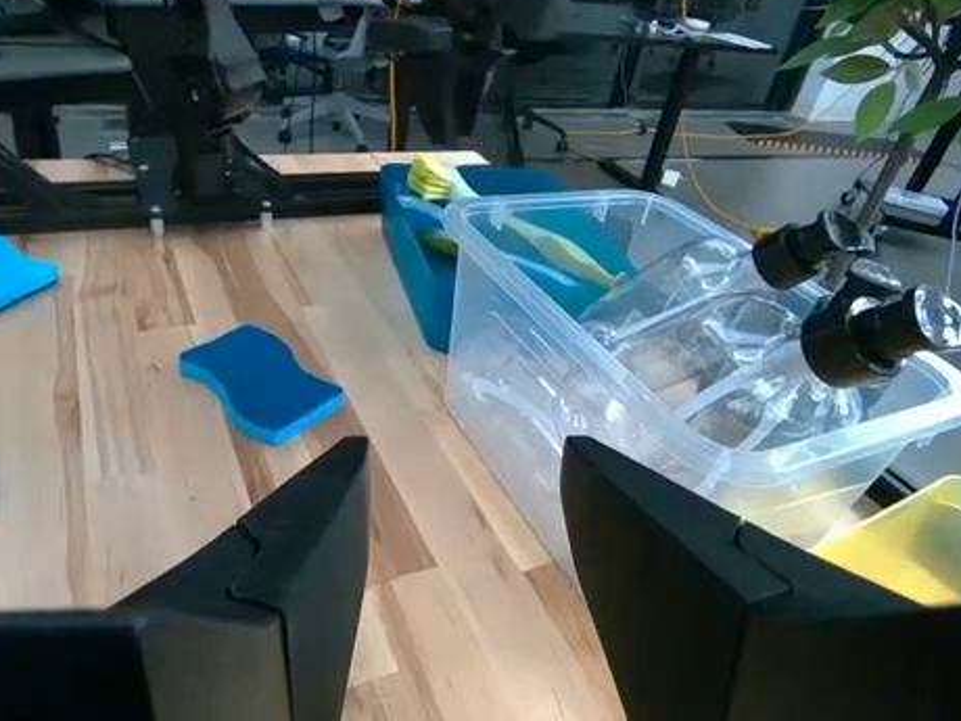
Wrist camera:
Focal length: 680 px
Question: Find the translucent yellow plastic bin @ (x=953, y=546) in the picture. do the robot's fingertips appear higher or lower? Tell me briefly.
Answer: The robot's fingertips are higher in the picture.

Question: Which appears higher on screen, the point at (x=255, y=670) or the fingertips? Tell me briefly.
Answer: The fingertips are higher in the shot.

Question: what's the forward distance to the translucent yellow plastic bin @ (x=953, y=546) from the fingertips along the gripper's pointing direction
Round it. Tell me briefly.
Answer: 0.24 meters forward.

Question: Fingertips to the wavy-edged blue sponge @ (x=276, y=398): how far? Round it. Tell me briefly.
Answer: 0.37 meters in a straight line.

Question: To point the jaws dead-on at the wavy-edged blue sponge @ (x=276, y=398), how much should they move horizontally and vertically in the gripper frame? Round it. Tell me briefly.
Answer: It's 0.10 meters left and 0.14 meters down.

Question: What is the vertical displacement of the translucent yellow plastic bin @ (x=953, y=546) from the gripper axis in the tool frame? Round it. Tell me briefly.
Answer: 0.20 meters down.

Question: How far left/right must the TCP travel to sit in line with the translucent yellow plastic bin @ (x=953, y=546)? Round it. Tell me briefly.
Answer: Something like 0.32 meters right.

